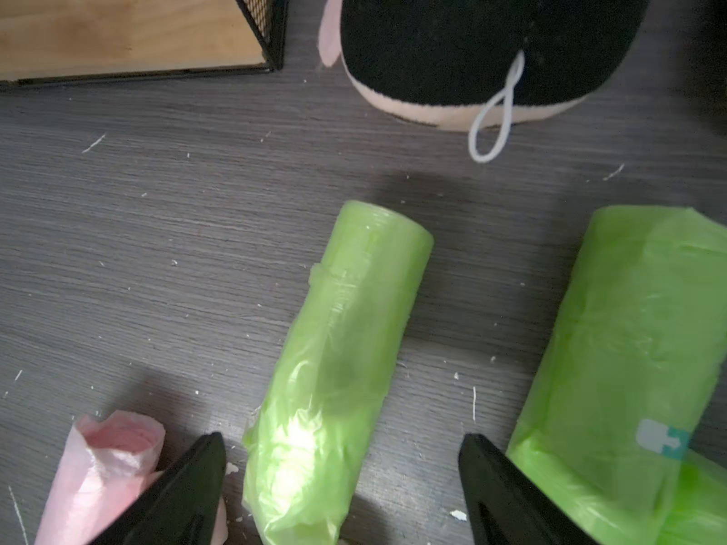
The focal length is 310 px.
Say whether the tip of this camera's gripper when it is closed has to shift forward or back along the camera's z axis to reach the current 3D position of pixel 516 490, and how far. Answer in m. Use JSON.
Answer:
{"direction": "back", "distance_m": 0.025}

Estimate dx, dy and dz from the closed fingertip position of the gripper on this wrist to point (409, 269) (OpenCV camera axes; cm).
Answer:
(2.5, -5.3, 4.4)

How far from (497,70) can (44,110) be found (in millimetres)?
331

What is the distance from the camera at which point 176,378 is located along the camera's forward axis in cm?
19.6

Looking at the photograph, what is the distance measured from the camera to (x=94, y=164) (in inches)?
8.65

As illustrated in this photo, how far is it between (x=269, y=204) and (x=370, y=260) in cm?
9.5

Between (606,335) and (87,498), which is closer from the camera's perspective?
(606,335)

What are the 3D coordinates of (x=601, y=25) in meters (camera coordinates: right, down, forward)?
(0.078, -0.075, 0.105)

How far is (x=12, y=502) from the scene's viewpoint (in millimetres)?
209

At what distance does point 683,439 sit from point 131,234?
0.31 meters

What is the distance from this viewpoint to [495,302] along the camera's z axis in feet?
0.56

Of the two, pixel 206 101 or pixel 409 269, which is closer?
pixel 409 269

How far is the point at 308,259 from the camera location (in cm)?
18.8

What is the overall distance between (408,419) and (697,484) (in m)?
0.11

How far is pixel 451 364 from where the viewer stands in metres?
0.17

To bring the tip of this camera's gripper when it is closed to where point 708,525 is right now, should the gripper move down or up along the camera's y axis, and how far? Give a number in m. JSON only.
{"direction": "down", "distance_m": 0.035}

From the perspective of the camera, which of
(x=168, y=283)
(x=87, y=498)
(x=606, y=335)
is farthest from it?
(x=168, y=283)

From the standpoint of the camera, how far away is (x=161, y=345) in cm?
19.9

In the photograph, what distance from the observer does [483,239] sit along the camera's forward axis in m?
0.17

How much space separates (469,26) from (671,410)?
0.462 ft

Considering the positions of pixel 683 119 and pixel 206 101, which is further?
pixel 206 101

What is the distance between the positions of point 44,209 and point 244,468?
0.24 meters

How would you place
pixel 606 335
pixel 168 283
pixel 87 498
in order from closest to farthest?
pixel 606 335 → pixel 87 498 → pixel 168 283

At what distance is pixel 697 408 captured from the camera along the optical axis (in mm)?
113

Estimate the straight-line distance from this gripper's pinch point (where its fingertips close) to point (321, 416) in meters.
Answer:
0.04

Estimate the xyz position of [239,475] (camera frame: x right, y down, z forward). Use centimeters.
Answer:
(-7.8, 11.8, 18.4)

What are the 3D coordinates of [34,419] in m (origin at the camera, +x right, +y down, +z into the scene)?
(-0.244, 0.102, 0.211)
